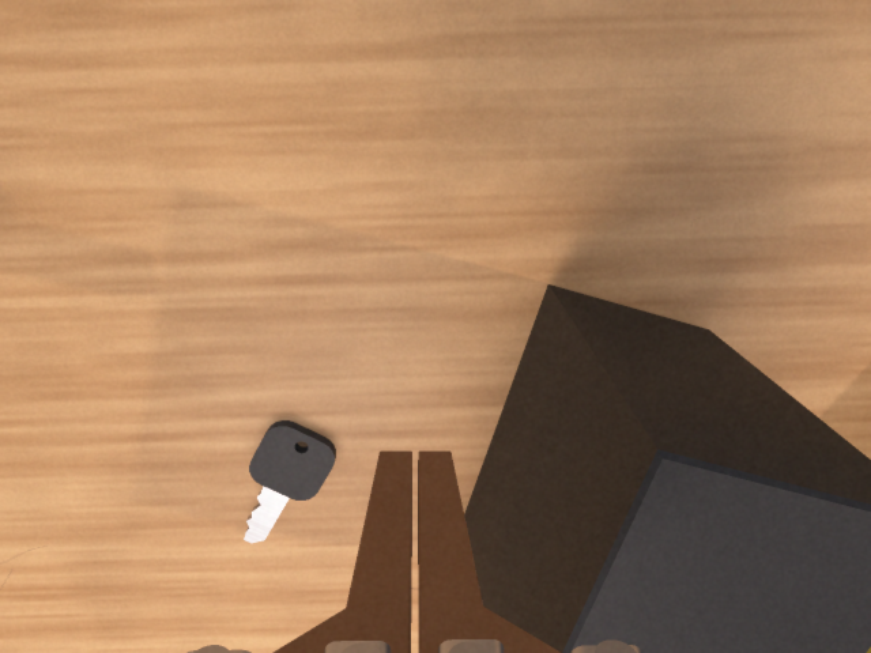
(1) Determine, in the wrist camera frame, whether the TCP must shift up or down to point straight at the surface at <192, 229>.
Solution: Camera frame says up.
(2) How far would my fingertips travel in a straight line to get to the box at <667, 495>?
Solution: I estimate 42 millimetres.
(3) How far would my fingertips travel in a straight line to get to the surface at <227, 321>?
Solution: I estimate 85 millimetres.
(4) What is the two-direction offset between the gripper axis and the surface at <233, 7>?
Solution: Move 41 millimetres left and 84 millimetres up to align with the surface at <233, 7>.
(5) Give me the depth of the key.
Solution: Around 182 millimetres.
(6) The surface at <233, 7>: still ahead of the fingertips after they advance 90 millimetres in the direction they face? Return a boolean.
Solution: False
